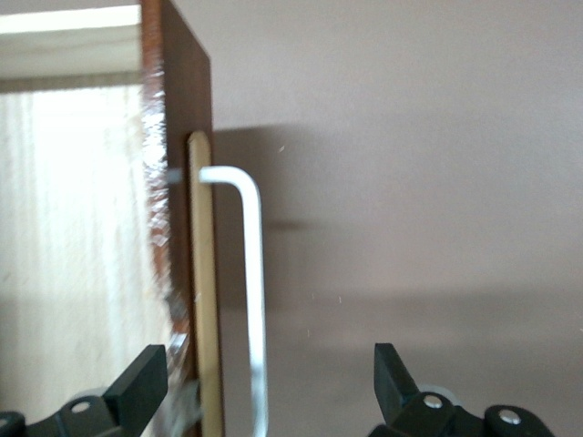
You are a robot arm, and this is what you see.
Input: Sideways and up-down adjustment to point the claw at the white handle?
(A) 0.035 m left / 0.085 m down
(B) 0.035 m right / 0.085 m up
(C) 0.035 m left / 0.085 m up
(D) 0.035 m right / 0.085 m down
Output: C
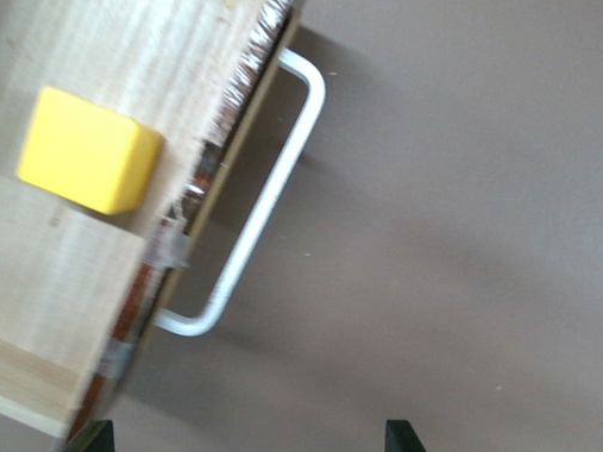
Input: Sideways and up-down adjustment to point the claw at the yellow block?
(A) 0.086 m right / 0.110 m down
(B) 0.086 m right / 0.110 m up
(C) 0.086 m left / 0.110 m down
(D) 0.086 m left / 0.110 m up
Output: D
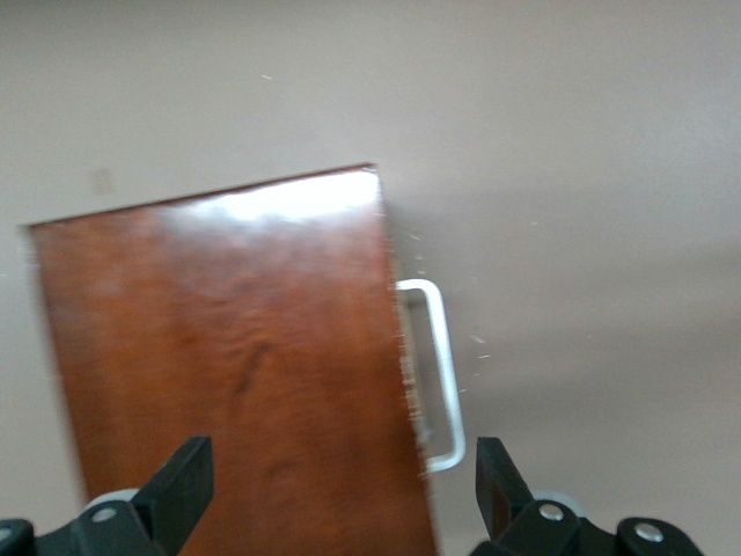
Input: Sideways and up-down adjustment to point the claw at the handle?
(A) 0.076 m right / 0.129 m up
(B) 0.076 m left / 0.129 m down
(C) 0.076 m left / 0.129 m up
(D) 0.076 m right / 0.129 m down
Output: D
